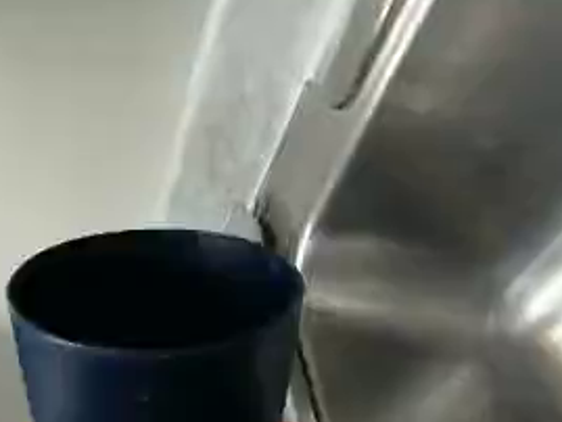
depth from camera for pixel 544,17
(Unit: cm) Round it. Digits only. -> 38
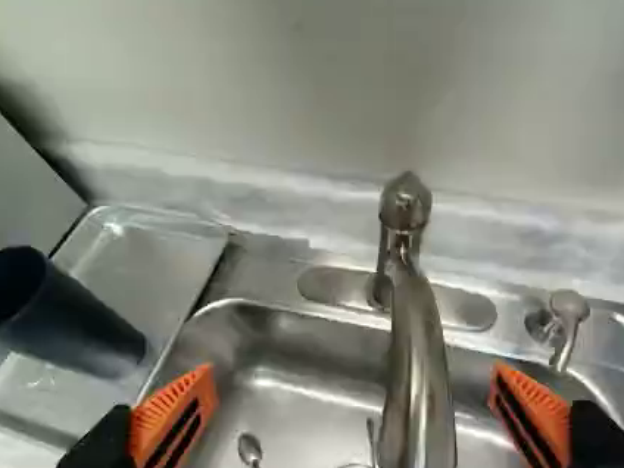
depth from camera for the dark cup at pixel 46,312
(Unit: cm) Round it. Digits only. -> 32
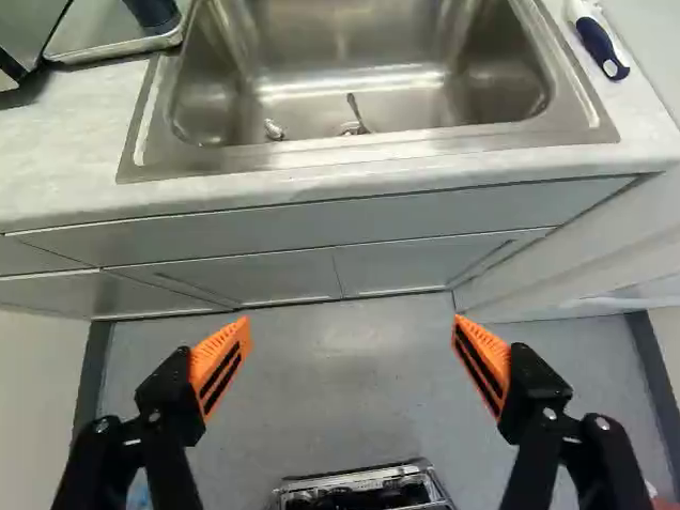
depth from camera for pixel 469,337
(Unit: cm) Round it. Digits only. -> 15
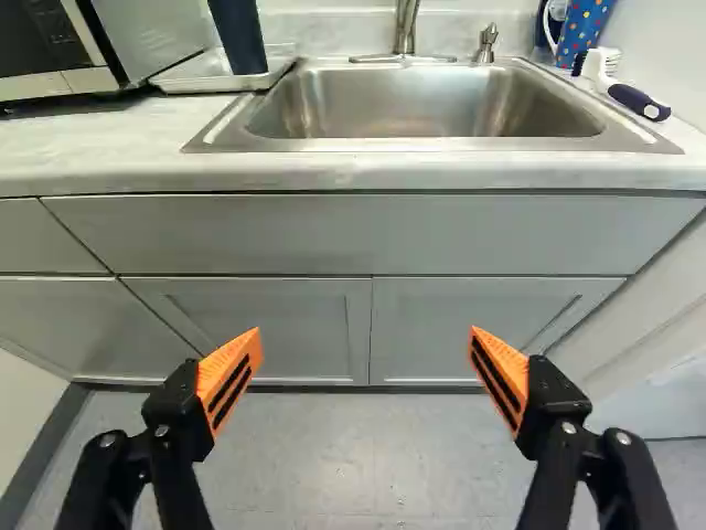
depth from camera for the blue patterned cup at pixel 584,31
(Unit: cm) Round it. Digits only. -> 52
